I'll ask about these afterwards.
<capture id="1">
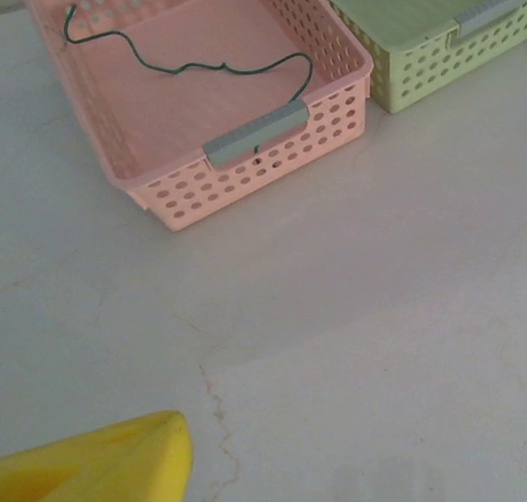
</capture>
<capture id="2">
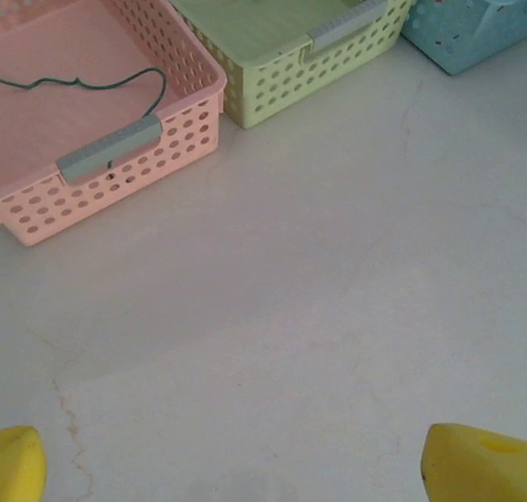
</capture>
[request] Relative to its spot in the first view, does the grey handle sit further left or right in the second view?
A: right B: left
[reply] B
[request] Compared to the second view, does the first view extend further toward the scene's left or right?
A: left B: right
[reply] A
